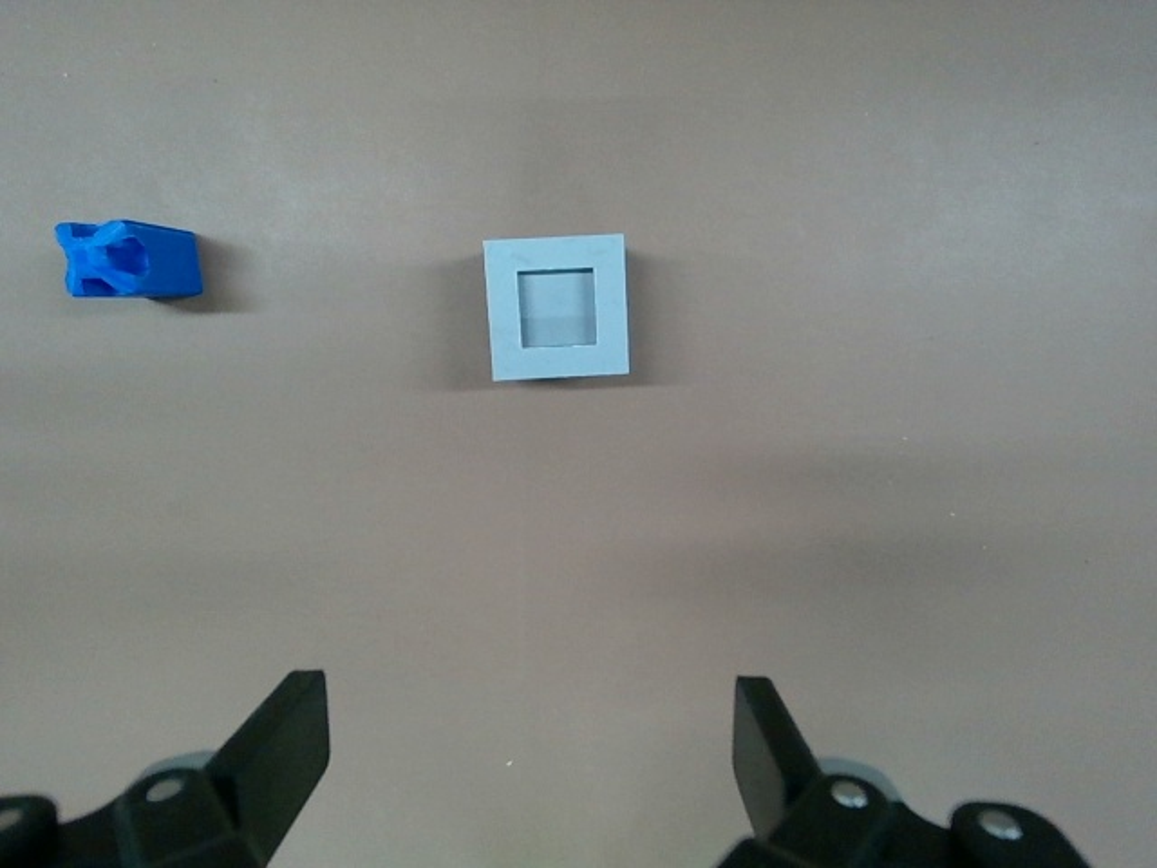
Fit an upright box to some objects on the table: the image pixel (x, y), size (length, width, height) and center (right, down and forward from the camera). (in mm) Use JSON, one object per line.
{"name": "blue plastic block", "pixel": [132, 259], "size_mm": [52, 47, 89], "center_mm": [-297, -116, 472]}

